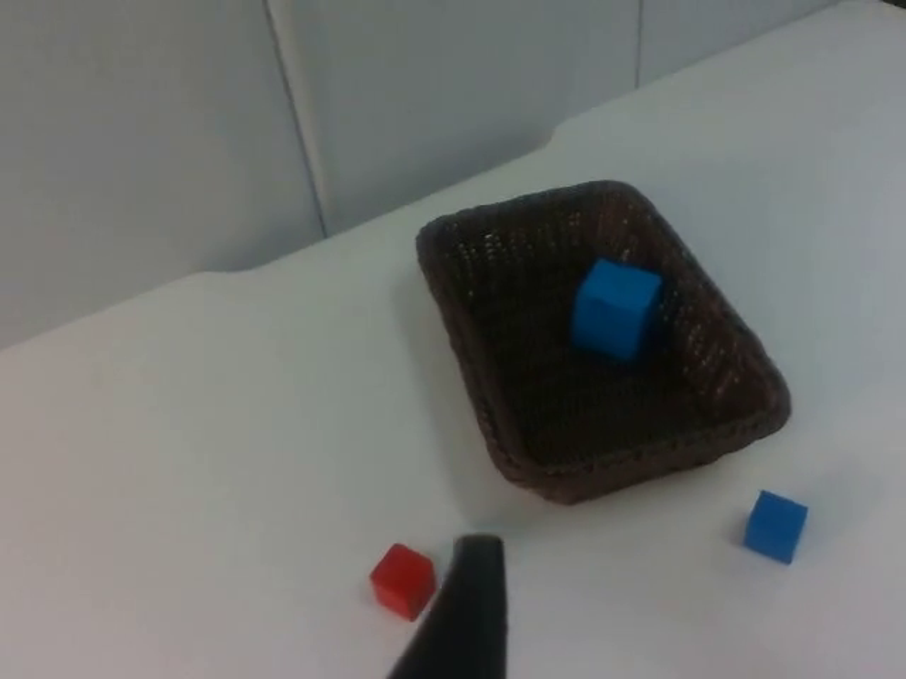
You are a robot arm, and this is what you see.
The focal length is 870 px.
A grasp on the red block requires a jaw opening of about 3.7 cm.
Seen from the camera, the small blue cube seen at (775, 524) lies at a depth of 52.6 cm.
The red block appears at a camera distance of 51.3 cm.
